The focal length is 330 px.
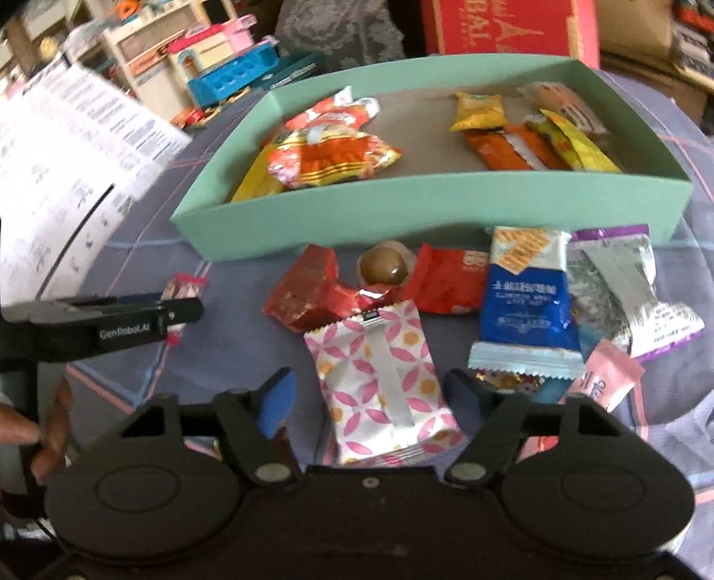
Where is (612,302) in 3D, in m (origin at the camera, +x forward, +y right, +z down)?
(0.140, 0.126, 0.004)

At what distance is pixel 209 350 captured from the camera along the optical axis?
0.216 m

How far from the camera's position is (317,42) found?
0.859 meters

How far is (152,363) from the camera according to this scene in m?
0.223

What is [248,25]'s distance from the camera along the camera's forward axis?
70.8 centimetres

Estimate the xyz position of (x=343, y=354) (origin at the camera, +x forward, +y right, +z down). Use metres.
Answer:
(0.168, -0.013, 0.031)

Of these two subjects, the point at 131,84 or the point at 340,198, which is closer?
the point at 340,198

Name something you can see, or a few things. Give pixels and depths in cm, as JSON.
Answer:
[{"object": "round brown sweet", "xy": [383, 267], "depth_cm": 20.5}, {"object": "blue packet", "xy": [527, 304], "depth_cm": 14.5}, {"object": "purple-silver bag", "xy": [625, 277], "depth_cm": 13.8}, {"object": "pink sachet", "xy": [607, 379], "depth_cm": 11.7}, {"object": "green box", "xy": [401, 209], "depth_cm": 19.6}]

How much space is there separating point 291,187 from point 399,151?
0.329ft

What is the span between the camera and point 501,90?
1.018 feet

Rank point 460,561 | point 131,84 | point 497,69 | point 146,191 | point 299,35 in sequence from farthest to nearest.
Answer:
point 299,35 > point 131,84 > point 146,191 > point 497,69 > point 460,561

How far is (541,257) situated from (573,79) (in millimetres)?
290

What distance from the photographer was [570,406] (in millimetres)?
73

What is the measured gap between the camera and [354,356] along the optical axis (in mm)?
166

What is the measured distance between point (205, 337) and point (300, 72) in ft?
3.044

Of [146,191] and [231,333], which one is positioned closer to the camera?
[231,333]

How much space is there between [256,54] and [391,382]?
3.412 ft

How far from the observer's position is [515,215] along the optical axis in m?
0.184
